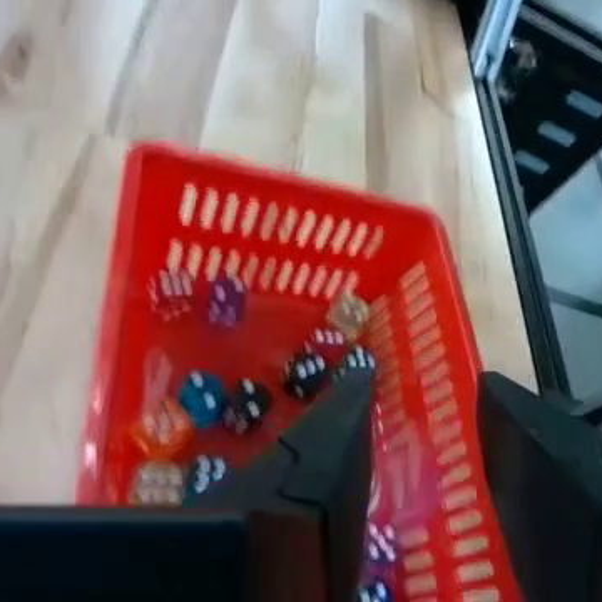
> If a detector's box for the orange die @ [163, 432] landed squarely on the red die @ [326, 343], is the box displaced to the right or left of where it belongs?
Right
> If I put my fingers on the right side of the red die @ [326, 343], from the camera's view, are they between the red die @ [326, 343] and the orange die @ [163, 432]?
No
